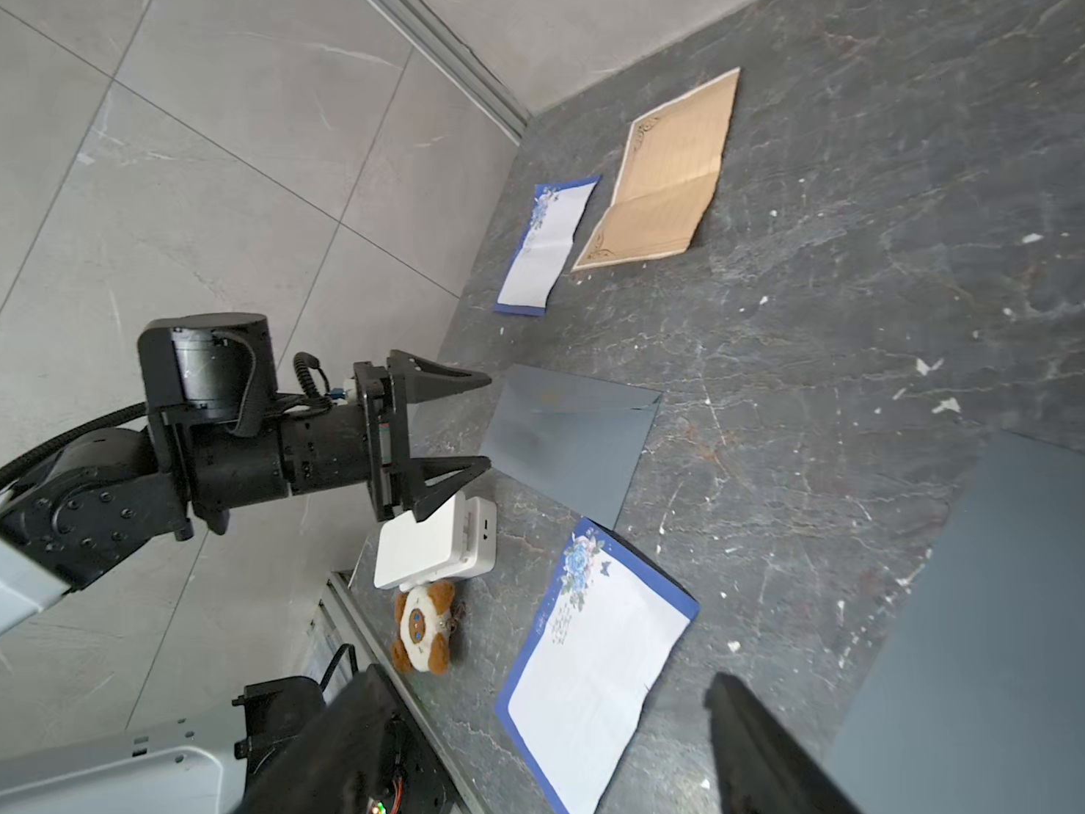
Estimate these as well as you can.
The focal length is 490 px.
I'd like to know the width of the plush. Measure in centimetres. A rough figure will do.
6 centimeters.
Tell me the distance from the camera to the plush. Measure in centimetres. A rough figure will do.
47 centimeters.
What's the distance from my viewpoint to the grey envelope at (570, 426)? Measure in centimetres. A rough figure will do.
46 centimeters.
